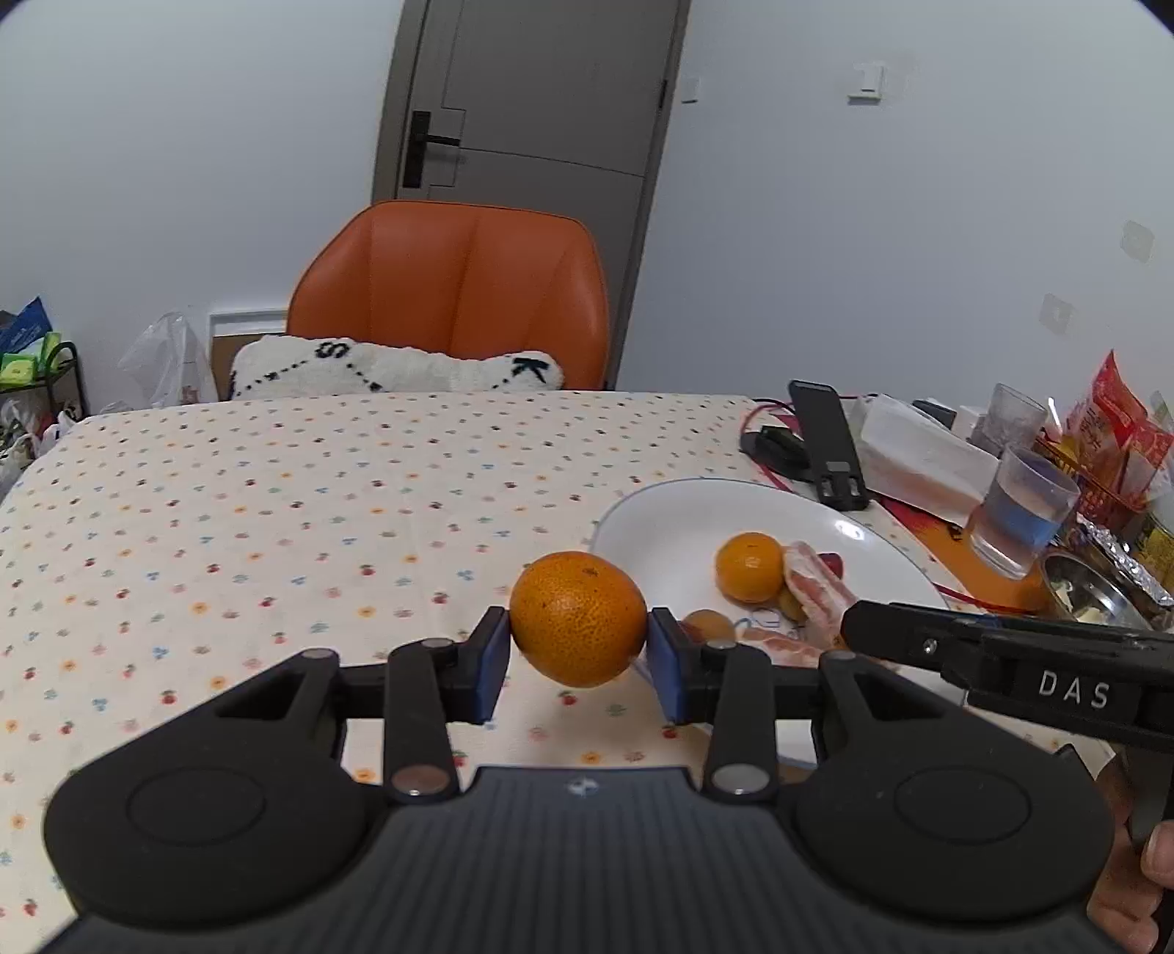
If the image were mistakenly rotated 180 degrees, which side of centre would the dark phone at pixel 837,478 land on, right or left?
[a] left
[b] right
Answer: [a] left
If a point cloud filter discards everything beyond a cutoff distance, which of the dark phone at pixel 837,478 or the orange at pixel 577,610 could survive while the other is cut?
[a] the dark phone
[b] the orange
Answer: [b] the orange
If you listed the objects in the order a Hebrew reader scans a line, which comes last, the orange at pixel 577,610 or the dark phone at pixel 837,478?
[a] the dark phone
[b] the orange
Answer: [b] the orange
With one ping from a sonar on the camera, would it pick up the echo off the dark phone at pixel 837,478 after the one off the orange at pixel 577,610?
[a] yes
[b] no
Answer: [a] yes
